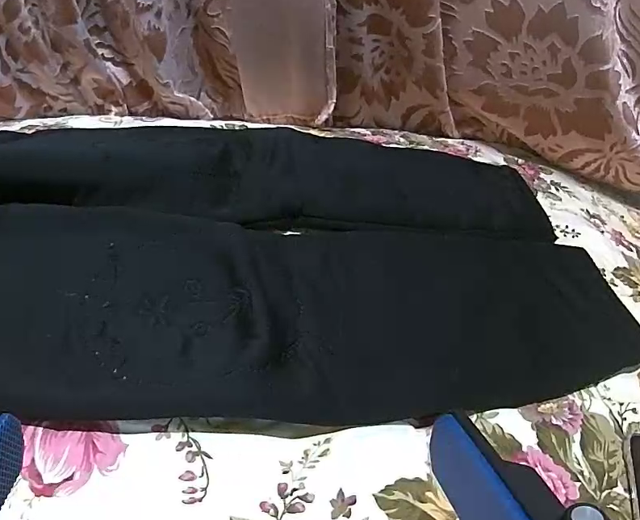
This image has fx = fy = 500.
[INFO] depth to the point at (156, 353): 261 mm
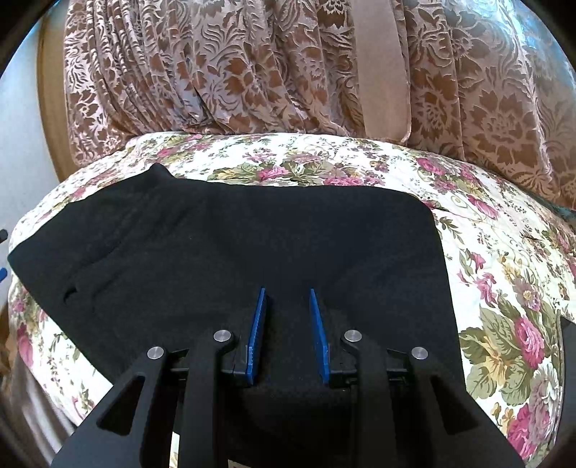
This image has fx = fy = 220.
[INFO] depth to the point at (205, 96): 451 mm
